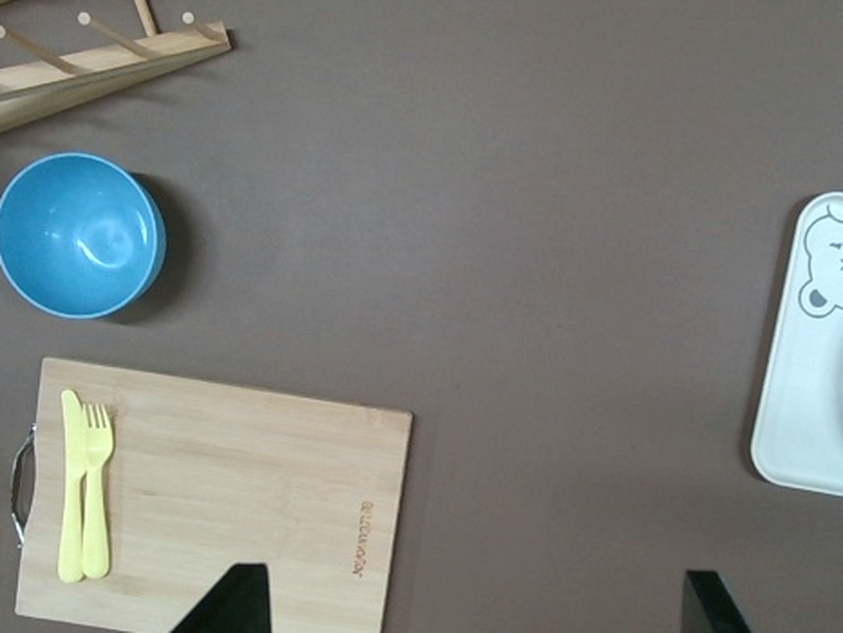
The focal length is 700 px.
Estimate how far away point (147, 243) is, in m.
0.601
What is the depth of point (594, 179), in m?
0.621
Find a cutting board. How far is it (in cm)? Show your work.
Position in the image: (223, 472)
Endpoints: (34, 486), (394, 541)
Size in pixels = sqrt((394 - 34)^2 + (541 - 486)^2) = 364 px
True size ≈ 32.7 cm
Distance from the camera = focal length * true size / size in pixels = 700 * 32.7 / 364 = 62.9 cm
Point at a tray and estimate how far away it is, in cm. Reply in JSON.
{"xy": [814, 434], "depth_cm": 63.2}
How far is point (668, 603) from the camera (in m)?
0.644
